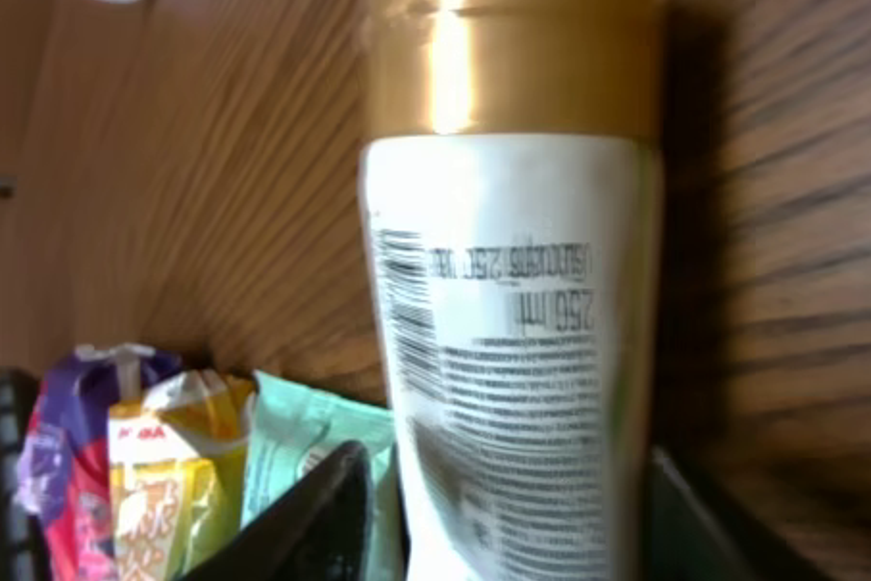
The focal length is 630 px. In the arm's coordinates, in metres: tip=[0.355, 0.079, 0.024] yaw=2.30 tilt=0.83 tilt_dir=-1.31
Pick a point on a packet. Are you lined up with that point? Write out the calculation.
Packet: pixel (306, 420)
Spot straight below the gripper: (502, 476)
Error right in the image ~ -0.113 m
Error up in the image ~ -0.028 m, ignoring height (the point only appears above the landing spot because of the viewpoint)
Image right, in the arm's axes = (cos(yaw), sin(yaw)) = (cos(2.30), sin(2.30)) = (-0.666, 0.746)
Image up, in the arm's axes = (-sin(yaw), cos(yaw)) = (-0.746, -0.666)
Move = error right * image right + error up * image up = -0.113 * (-0.666, 0.746) + (-0.028) * (-0.746, -0.666) = (0.096, -0.066) m
Goal = tip + move = (0.355, 0.079) + (0.096, -0.066) = (0.451, 0.013) m
Length of the move = sqrt(0.096**2 + (-0.066)**2) = 0.116 m
Lined up (within 0.02 m)? 0.116 >= 0.02, so no
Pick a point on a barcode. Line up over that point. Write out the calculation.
Barcode: pixel (400, 251)
Spot straight below the gripper: (502, 476)
Error right in the image ~ -0.009 m
Error up in the image ~ 0.035 m
Image right, in the arm's axes = (cos(yaw), sin(yaw)) = (cos(2.30), sin(2.30)) = (-0.666, 0.746)
Image up, in the arm's axes = (-sin(yaw), cos(yaw)) = (-0.746, -0.666)
Move = error right * image right + error up * image up = -0.009 * (-0.666, 0.746) + 0.035 * (-0.746, -0.666) = (-0.020, -0.030) m
Goal = tip + move = (0.355, 0.079) + (-0.020, -0.030) = (0.335, 0.049) m
Length of the move = sqrt((-0.020)**2 + (-0.030)**2) = 0.036 m
Lined up to begin with (within 0.02 m)? 0.036 >= 0.02, so no
